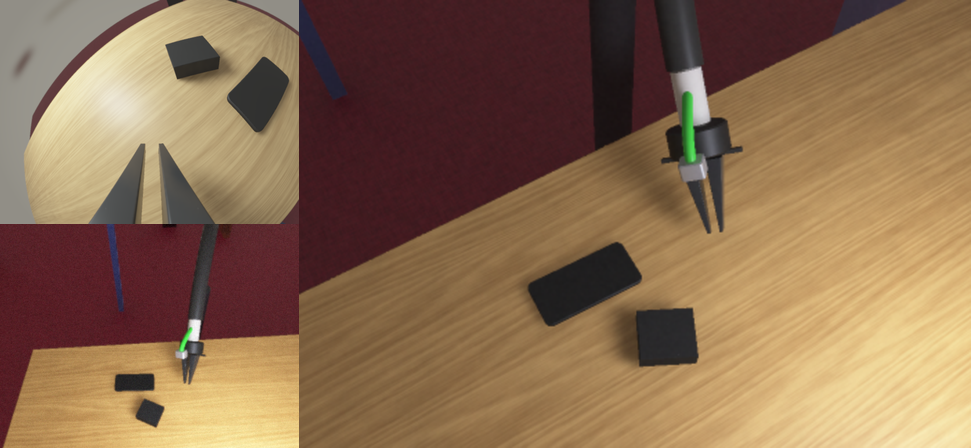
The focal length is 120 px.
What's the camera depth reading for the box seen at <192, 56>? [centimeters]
15

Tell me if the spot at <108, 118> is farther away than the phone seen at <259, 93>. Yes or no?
yes

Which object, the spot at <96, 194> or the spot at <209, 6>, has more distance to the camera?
spot at <209, 6>

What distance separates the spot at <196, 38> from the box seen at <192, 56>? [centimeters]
5

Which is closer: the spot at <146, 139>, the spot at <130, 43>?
spot at <146, 139>

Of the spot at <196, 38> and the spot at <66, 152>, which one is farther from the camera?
spot at <66, 152>

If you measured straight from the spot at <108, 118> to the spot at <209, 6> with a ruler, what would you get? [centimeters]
50

